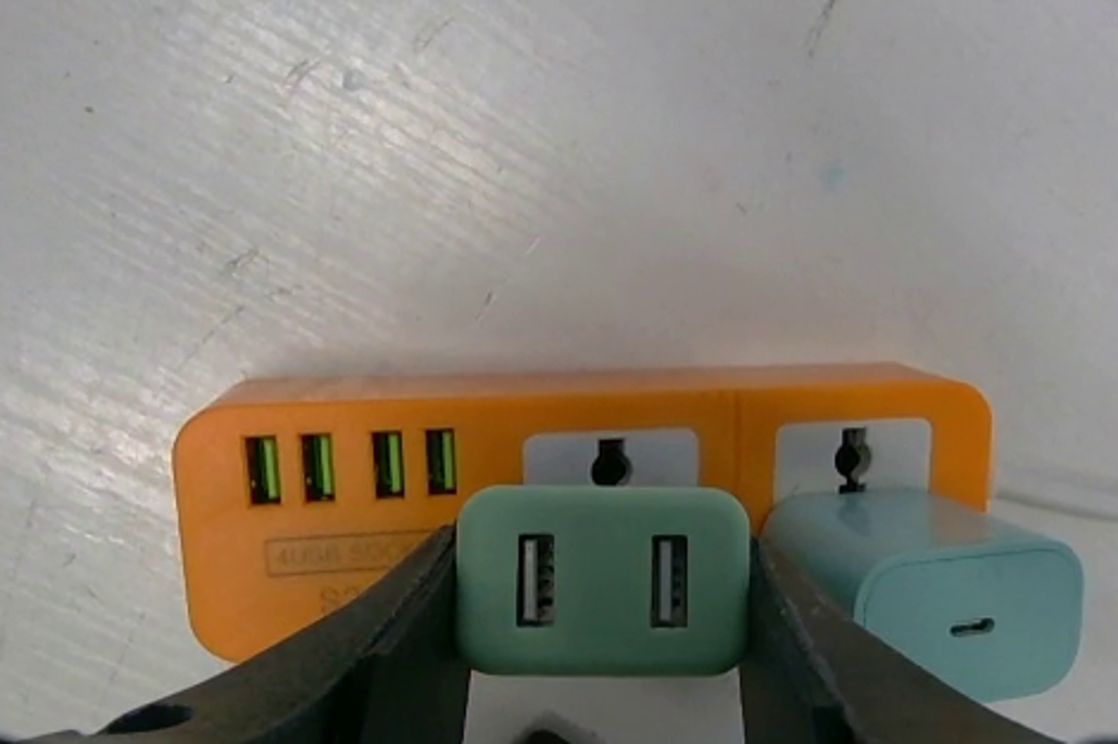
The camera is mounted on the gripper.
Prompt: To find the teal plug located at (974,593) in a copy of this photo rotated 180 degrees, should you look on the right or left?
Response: Left

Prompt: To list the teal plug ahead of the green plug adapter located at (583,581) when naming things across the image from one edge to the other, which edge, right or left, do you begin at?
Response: Right

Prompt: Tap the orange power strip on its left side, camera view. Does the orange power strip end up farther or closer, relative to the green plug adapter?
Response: Closer

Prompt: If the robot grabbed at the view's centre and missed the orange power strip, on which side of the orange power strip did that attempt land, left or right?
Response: Right

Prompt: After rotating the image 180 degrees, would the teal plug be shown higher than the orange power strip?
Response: Yes

